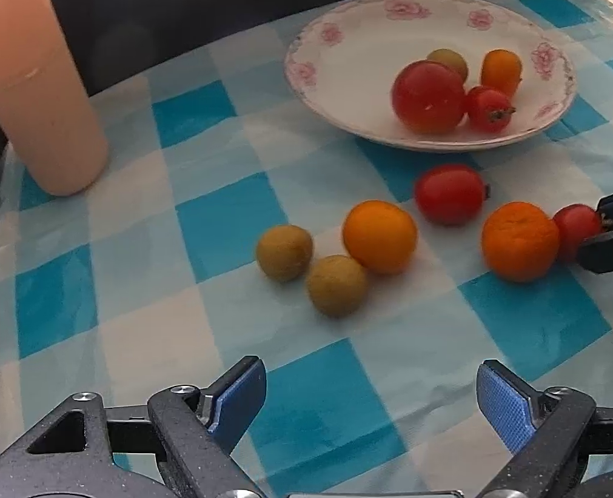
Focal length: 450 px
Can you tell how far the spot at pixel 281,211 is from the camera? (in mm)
Roughly 243mm from the viewpoint.
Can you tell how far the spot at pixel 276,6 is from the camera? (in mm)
Roughly 346mm from the viewpoint.
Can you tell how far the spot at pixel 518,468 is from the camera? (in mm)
Roughly 62mm from the viewpoint.
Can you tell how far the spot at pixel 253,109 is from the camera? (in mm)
Roughly 297mm from the viewpoint.
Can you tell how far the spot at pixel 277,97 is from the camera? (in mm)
Roughly 302mm from the viewpoint.
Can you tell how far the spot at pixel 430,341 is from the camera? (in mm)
Roughly 189mm from the viewpoint.
